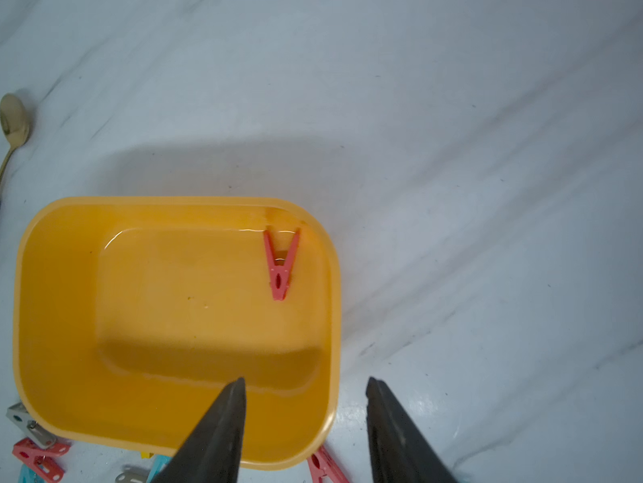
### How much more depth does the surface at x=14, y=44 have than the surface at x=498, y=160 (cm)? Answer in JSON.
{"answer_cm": 5.1}

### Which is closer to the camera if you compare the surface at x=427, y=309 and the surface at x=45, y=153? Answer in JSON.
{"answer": "surface at x=427, y=309"}

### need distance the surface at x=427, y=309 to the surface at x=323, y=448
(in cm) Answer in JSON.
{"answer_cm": 14.1}

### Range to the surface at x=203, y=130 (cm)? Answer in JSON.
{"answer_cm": 24.7}

